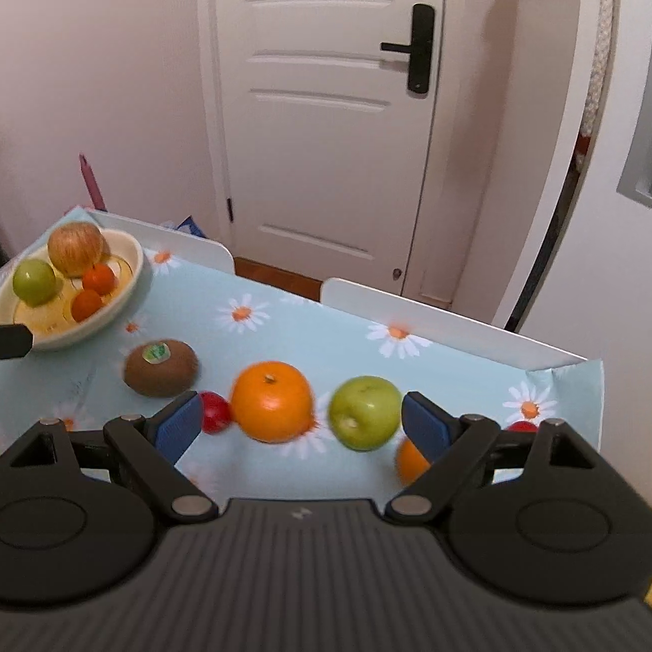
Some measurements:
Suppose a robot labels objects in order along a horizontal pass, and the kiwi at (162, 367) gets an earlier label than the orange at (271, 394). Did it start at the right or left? left
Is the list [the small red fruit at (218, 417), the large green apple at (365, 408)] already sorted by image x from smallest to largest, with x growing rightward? yes
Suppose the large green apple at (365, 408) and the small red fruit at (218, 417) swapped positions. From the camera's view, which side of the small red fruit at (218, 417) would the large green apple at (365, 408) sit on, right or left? left
